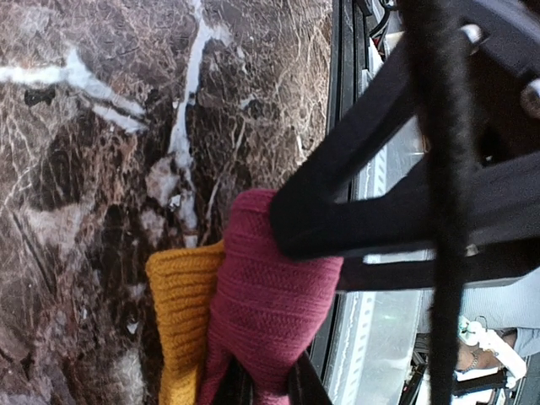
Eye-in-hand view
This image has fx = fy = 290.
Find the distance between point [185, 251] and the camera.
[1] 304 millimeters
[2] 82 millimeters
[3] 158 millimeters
2
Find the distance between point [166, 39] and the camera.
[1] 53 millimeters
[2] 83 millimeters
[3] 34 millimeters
2
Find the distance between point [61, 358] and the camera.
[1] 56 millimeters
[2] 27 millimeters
1
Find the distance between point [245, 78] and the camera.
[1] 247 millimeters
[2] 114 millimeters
2
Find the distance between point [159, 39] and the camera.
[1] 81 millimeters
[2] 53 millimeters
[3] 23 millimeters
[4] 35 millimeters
1
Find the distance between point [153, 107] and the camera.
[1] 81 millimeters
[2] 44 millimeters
1
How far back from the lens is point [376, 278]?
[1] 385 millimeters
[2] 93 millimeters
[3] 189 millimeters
2
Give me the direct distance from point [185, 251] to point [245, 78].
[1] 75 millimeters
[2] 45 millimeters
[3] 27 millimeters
1
